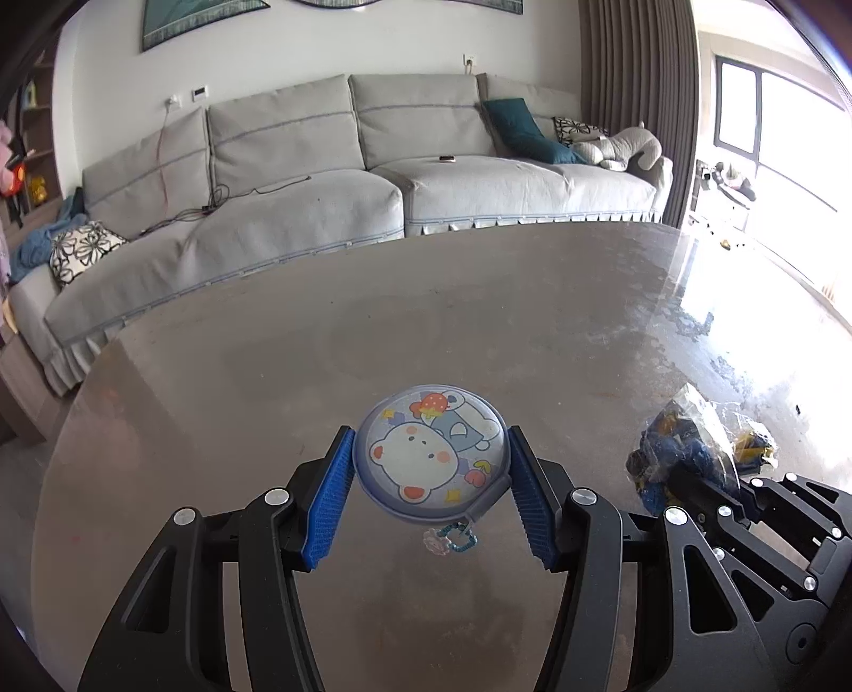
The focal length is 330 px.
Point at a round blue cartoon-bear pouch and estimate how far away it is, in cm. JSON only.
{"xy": [433, 455], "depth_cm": 10.0}
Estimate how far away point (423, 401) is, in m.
0.11
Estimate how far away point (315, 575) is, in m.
0.14
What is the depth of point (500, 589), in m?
0.14
